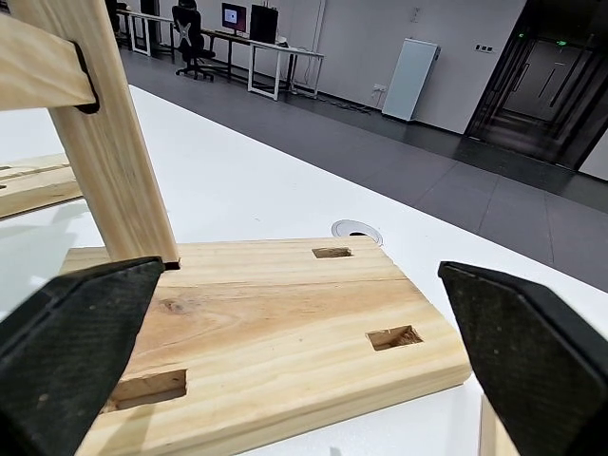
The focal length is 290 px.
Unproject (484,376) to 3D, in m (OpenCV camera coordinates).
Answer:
(0.047, 0.034, 0.075)

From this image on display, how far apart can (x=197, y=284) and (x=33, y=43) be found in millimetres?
134

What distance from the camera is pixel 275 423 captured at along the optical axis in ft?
0.43

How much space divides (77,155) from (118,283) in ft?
0.33

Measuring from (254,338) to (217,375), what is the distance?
0.03m

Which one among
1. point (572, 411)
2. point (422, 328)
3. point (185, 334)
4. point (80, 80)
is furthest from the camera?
point (422, 328)

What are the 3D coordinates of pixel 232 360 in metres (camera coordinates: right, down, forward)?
(-0.036, 0.058, 0.147)

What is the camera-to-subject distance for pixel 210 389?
5.24 inches

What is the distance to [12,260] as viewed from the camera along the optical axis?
0.20m

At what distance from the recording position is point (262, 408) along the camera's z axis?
13.1 cm

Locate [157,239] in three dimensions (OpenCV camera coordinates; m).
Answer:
(-0.086, -0.004, 0.170)

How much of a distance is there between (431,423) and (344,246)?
0.14 meters

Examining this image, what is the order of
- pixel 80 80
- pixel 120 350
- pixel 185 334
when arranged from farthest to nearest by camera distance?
pixel 185 334 > pixel 80 80 > pixel 120 350

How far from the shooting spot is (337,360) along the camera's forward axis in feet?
0.52

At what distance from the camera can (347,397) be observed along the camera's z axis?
0.474ft

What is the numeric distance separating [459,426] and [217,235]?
232 millimetres

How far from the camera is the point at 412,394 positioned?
0.564 feet

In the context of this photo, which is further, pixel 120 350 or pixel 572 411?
pixel 120 350

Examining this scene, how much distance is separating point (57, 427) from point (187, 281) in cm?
13.6

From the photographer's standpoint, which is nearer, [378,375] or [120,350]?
[120,350]

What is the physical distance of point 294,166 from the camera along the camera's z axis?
0.46 m

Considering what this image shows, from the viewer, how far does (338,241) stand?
0.26 meters

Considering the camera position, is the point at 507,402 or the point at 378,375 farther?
the point at 378,375
